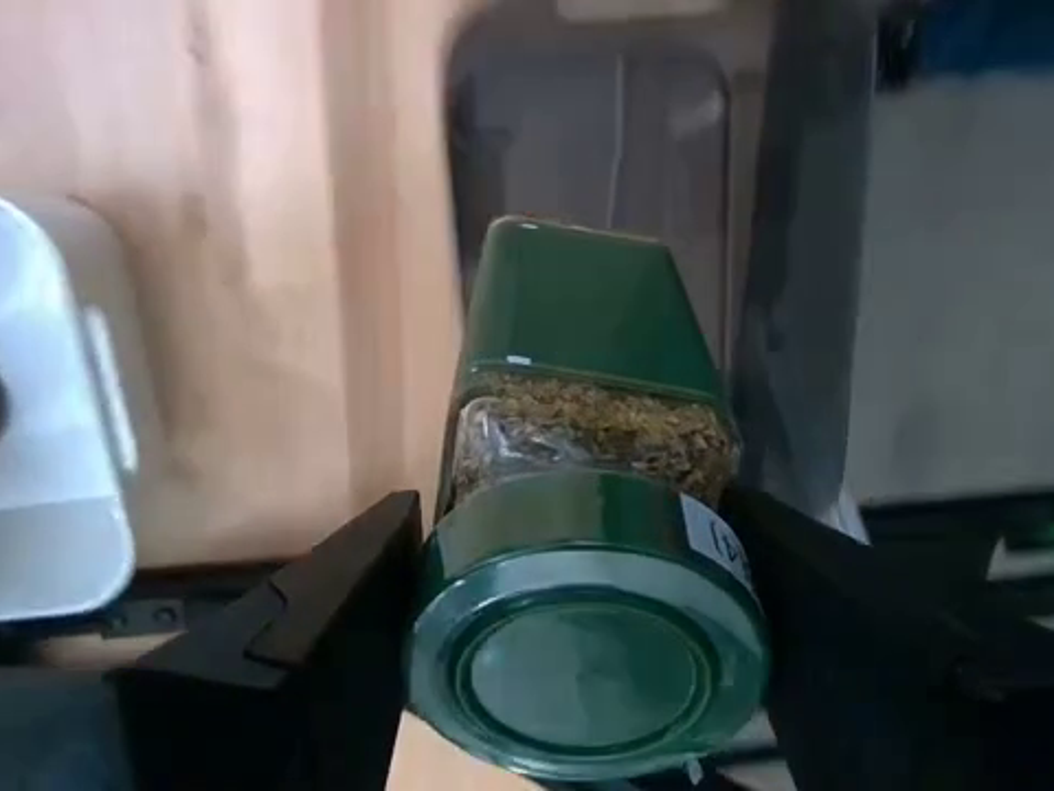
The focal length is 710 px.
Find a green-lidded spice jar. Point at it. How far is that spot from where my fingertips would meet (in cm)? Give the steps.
Where the fingertips would meet: pixel (559, 528), depth ≈ 11.0 cm
Green-lidded spice jar: pixel (591, 655), depth ≈ 8.2 cm
Ahead = object depth - fingertip depth = 8.2 - 11.0 = -2.8 cm
Right of the fingertips ≈ 0.1 cm
Down from the fingertips ≈ 1.0 cm
Straight-line distance = √(ahead² + right² + down²) = √((-2.8)² + 0.1² + 1.0²) = 3.0 cm
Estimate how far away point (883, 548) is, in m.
0.376
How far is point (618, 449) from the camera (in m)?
0.095
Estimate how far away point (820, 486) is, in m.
0.277
